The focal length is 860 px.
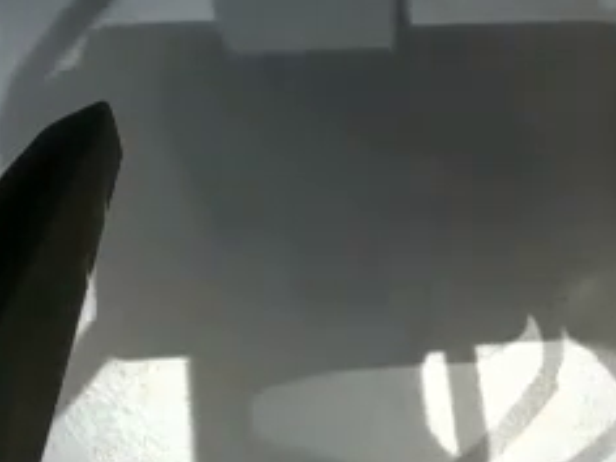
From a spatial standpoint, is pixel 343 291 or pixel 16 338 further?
pixel 343 291

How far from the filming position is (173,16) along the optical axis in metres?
0.140

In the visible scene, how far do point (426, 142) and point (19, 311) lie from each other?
0.075 meters

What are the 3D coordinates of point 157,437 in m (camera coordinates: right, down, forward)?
(-0.025, 0.035, 0.154)

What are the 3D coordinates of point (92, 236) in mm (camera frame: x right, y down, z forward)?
(-29, 0, 122)

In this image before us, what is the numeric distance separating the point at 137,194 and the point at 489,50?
0.064 metres

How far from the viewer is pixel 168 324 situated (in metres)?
0.150

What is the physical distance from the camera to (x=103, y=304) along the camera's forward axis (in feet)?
0.490

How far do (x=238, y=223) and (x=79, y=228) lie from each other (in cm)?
3.7

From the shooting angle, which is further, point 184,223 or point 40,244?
point 184,223

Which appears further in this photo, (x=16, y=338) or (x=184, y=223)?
(x=184, y=223)

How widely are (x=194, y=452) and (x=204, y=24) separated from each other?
0.074 metres

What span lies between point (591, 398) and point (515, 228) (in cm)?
3.6

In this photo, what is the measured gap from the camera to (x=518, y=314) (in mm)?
152

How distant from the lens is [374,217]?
148 millimetres

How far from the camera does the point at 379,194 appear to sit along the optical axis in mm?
147

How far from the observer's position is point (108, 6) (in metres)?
0.139

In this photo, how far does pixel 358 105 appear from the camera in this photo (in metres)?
0.144

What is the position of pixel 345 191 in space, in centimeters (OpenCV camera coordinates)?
(0.7, -0.7, 14.7)

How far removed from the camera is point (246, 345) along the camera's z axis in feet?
0.496

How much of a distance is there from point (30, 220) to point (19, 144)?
0.043 metres
